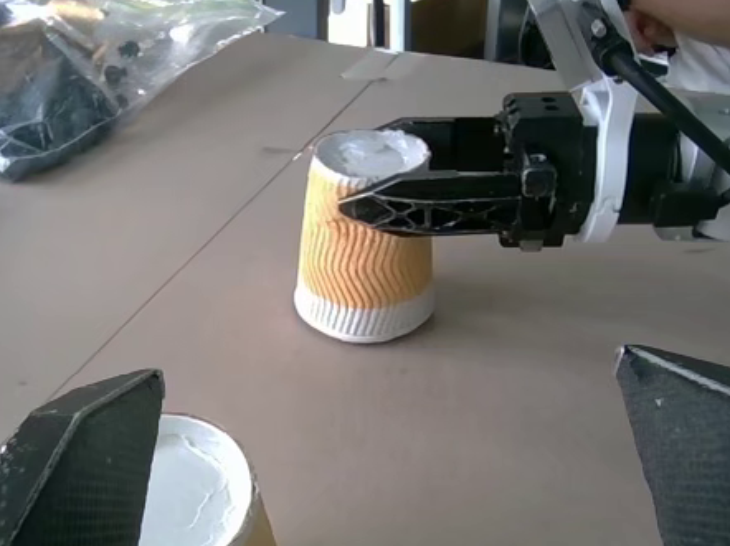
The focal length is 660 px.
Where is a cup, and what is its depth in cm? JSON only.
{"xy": [365, 281], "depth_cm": 29.8}
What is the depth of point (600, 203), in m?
0.249
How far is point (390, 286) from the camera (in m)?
0.303
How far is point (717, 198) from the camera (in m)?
0.247
